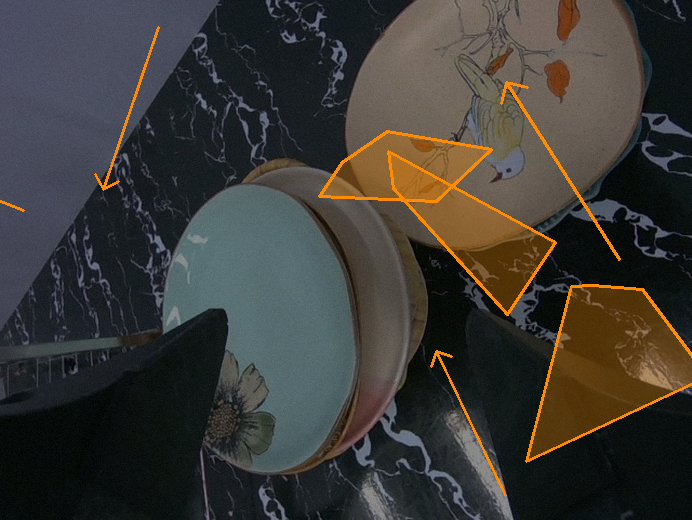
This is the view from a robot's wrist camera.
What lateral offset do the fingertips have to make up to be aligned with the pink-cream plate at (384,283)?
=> right 2.3 centimetres
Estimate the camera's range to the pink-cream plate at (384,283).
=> 25.9 centimetres
